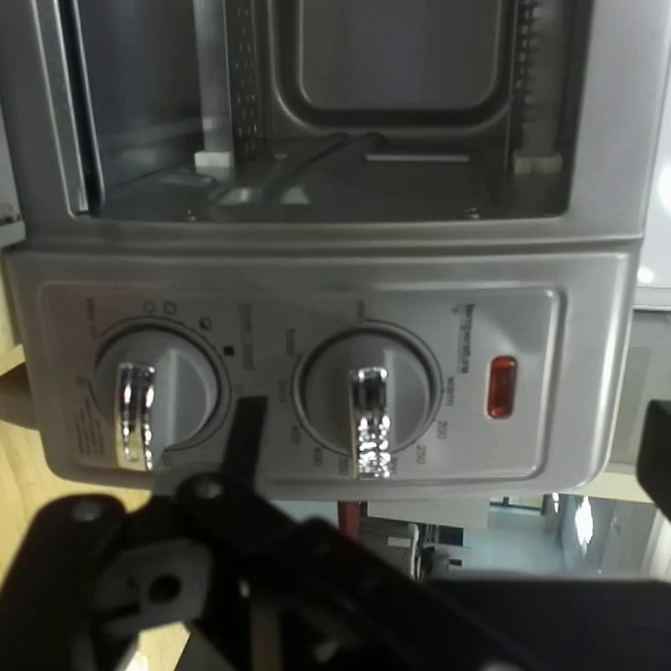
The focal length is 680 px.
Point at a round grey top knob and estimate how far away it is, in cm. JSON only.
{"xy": [154, 374], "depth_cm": 18.1}
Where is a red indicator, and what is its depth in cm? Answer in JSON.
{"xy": [502, 376], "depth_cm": 19.1}
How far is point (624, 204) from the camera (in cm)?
18.0
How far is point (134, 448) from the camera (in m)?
0.186
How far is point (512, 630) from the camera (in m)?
0.079
